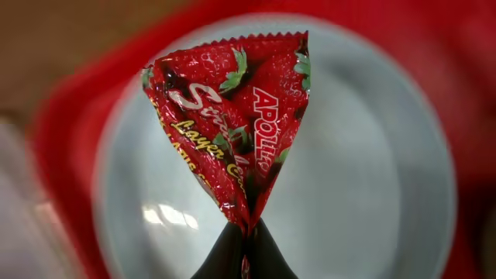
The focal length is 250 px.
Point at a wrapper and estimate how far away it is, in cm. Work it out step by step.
Location: (232, 124)
Opposite edges: (223, 39), (237, 226)
Size in pixels = sqrt((237 - 223)^2 + (226 - 39)^2) = 188 px
True size ≈ 6.3 cm
Distance from the camera = focal length * true size / size in pixels = 250 * 6.3 / 188 = 8.4 cm
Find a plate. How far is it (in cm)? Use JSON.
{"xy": [372, 201], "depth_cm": 15.0}
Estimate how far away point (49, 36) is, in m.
0.16
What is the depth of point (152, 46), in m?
0.15
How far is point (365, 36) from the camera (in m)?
0.16
